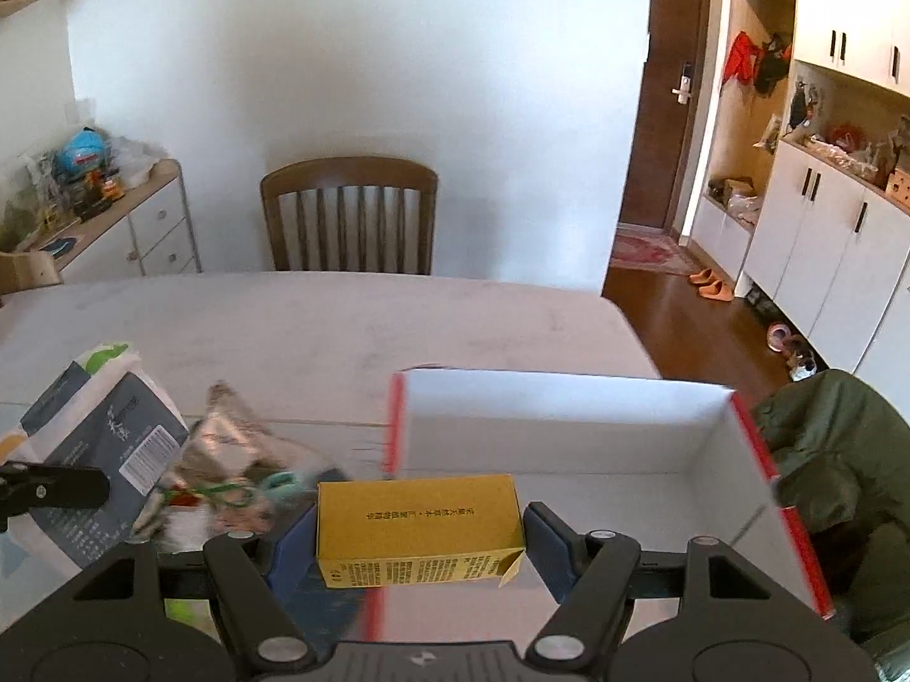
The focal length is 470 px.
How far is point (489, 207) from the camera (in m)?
1.255
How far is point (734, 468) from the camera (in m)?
0.320
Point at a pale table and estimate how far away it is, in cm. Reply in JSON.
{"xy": [301, 331], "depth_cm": 56.0}
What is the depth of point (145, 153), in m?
1.073
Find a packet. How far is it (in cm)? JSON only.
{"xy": [105, 419], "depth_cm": 18.8}
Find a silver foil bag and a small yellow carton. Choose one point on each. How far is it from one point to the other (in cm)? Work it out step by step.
Silver foil bag: at (231, 432), depth: about 37.3 cm
Small yellow carton: at (420, 532), depth: about 13.8 cm
Difference in the image plane: about 16.0 cm
Depth difference = 37.3 - 13.8 = 23.5 cm
Straight-line distance = sqrt(difference in the image plane^2 + depth difference^2) = sqrt(16.0^2 + 23.5^2) = 28.4 cm
